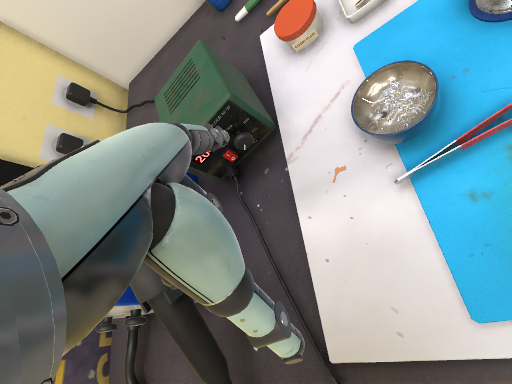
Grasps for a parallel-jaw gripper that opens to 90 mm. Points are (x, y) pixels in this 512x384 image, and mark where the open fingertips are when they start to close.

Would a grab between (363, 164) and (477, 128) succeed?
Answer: No

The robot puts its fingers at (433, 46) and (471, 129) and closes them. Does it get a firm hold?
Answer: No

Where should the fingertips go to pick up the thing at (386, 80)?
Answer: [[351, 137], [453, 75]]

